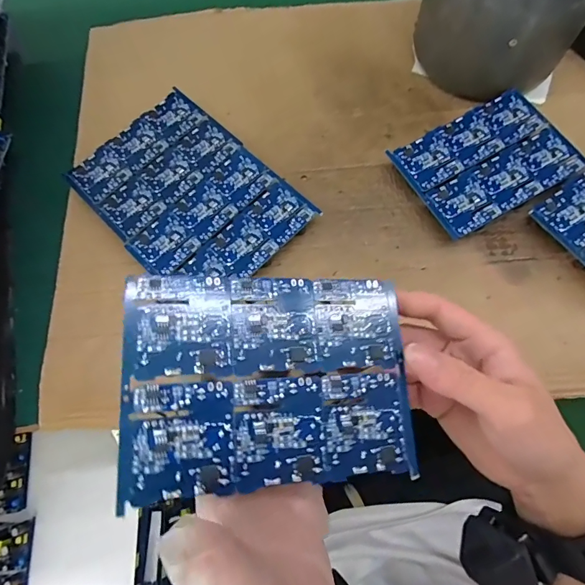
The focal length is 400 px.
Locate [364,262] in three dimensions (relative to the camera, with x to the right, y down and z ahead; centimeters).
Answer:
(6.0, -2.5, 33.5)

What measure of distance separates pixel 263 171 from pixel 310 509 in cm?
26.2

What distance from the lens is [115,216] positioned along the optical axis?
1.126ft

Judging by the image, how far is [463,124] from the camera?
1.149 feet

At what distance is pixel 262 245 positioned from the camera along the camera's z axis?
0.33 m

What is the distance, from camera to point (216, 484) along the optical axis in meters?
0.17

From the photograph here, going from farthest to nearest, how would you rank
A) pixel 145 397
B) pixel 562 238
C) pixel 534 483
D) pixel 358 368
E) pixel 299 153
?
pixel 299 153 → pixel 562 238 → pixel 534 483 → pixel 358 368 → pixel 145 397

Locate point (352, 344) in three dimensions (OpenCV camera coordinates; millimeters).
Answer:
(30, 26, 201)

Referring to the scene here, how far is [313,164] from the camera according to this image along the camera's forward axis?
366 mm

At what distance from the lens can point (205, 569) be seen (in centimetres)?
14.0

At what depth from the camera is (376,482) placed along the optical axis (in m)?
0.43

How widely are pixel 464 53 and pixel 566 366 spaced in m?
0.27

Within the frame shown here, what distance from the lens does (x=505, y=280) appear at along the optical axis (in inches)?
12.59

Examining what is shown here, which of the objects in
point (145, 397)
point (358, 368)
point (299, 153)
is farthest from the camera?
point (299, 153)

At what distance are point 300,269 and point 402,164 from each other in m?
0.13

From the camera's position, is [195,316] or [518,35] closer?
[195,316]

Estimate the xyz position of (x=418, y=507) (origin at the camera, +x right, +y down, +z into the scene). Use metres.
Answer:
(0.131, 0.224, 0.418)

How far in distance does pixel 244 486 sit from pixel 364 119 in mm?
339

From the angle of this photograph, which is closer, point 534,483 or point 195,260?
point 534,483

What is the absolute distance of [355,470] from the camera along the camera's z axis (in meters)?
0.19

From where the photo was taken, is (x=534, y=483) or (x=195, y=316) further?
(x=534, y=483)

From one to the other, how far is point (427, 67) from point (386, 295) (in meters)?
0.28

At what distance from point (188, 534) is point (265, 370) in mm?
70
